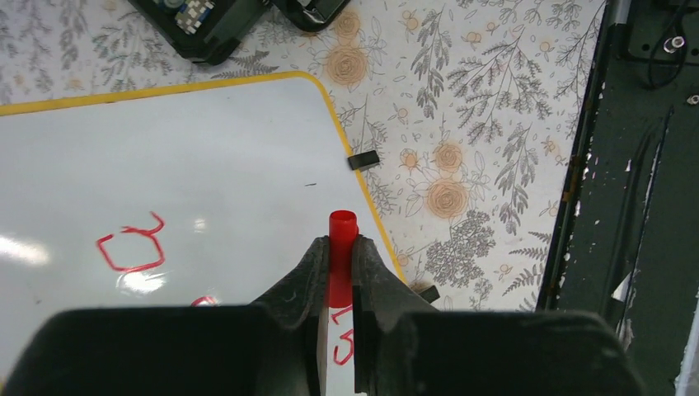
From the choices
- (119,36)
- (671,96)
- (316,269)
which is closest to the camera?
(316,269)

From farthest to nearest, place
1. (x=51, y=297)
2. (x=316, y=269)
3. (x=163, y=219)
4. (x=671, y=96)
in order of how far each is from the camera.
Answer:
(x=671, y=96)
(x=163, y=219)
(x=51, y=297)
(x=316, y=269)

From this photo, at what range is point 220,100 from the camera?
278 mm

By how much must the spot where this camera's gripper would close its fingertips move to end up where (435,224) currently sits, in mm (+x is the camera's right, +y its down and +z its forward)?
(89, 5, 214)

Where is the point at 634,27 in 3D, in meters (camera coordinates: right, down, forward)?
(0.258, -0.159, 0.320)

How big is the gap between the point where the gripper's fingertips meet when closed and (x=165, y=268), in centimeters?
14.6

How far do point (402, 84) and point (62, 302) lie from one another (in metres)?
0.322

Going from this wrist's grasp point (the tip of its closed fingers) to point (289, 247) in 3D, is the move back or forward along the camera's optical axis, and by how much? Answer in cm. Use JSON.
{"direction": "forward", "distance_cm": 13.5}

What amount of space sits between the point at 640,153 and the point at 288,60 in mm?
360

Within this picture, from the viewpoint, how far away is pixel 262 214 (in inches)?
10.90

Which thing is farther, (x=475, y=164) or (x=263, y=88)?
(x=475, y=164)

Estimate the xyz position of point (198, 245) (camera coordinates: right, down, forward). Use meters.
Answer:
(-0.106, 0.030, 0.245)

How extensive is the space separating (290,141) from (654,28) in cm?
34.4

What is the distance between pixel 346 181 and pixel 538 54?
22.4cm

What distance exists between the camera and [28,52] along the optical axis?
419 millimetres

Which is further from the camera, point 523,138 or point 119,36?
point 119,36

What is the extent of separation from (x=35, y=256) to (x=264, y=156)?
15.6cm

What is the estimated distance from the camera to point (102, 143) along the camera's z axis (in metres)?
0.225

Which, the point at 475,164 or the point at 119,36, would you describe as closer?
the point at 475,164

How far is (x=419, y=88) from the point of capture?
1.175ft

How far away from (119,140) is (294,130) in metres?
0.132

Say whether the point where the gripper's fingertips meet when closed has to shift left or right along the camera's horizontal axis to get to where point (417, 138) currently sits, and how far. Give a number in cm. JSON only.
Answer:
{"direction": "right", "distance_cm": 7.0}

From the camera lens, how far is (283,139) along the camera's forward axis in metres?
0.303

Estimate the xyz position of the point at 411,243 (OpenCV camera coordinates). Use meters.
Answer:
(0.063, 0.044, 0.368)

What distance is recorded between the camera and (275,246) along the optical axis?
27.8 centimetres

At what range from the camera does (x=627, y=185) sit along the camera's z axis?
33.6 cm

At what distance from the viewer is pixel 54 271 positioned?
0.647 ft
